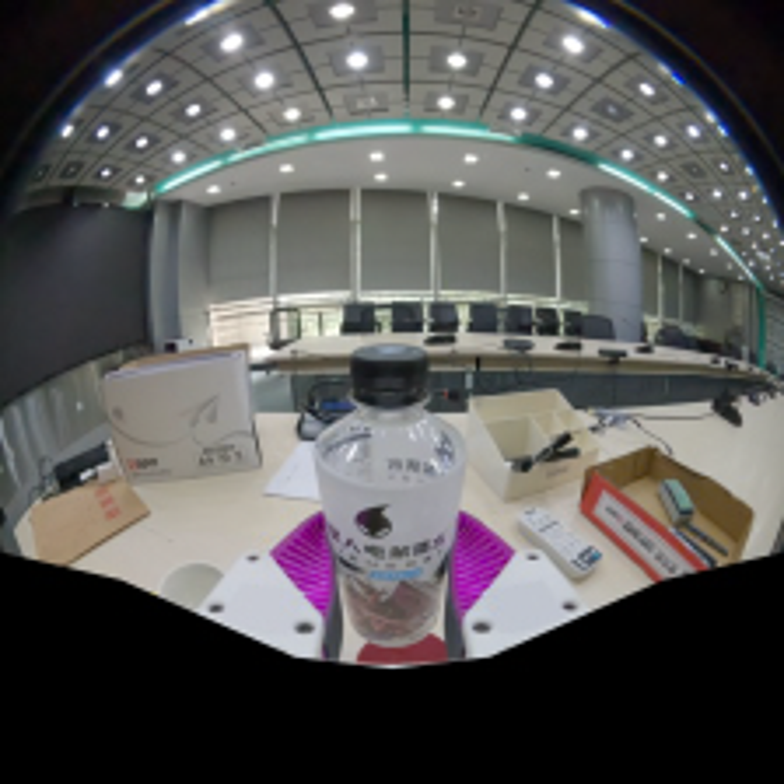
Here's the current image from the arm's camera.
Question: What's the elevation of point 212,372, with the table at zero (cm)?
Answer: 20.1

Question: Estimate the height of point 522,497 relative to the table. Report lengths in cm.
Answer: 0.0

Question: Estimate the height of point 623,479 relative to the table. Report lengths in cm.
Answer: 1.7

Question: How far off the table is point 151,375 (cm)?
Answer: 21.4

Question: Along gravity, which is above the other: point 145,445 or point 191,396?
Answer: point 191,396

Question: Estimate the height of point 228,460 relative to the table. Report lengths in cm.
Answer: 3.0

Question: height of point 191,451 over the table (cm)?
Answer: 6.0

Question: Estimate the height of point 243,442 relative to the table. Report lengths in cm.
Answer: 6.3

